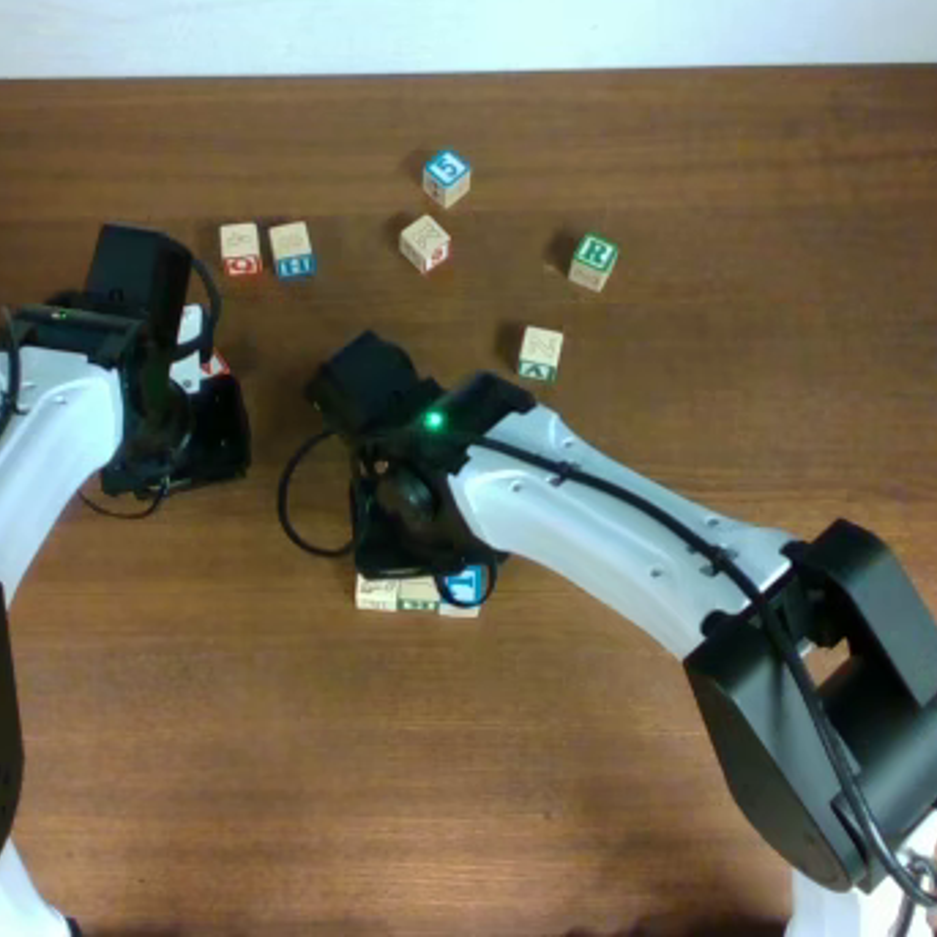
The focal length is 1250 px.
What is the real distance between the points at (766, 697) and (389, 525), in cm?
37.2
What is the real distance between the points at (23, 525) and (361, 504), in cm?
30.9
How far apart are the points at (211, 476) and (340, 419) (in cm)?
13.3
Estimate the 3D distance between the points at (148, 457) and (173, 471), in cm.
3.7
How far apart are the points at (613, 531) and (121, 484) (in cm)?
38.3
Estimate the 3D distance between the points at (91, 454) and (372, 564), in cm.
24.3
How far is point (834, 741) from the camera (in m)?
0.479
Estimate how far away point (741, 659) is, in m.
0.471
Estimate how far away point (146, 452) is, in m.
0.769
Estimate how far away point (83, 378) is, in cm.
60.5
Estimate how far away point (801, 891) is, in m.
0.619
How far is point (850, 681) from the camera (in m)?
0.518
